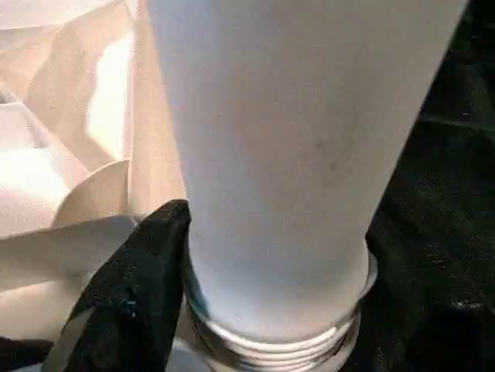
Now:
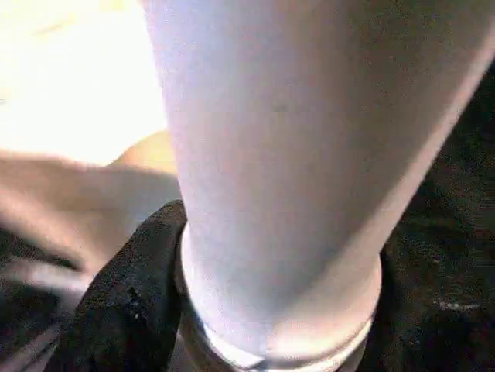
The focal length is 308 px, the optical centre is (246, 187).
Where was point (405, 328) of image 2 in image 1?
on the gripper
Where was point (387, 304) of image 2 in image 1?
on the gripper
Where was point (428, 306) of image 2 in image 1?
on the gripper
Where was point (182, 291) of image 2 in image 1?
on the gripper
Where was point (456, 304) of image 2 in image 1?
on the gripper
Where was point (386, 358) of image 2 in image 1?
on the gripper
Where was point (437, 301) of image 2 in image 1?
on the gripper
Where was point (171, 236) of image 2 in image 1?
on the gripper
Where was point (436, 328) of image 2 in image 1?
on the gripper
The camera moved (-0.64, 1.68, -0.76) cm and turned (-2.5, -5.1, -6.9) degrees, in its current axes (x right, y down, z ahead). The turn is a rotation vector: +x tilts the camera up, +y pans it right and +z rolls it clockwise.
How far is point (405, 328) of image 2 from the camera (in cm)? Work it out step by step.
Same point in image 1: it moves with the camera, so can't triangulate
Depth ≈ 6.5 cm
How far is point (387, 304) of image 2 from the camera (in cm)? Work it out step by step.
Same point in image 1: it moves with the camera, so can't triangulate
Depth ≈ 7.1 cm
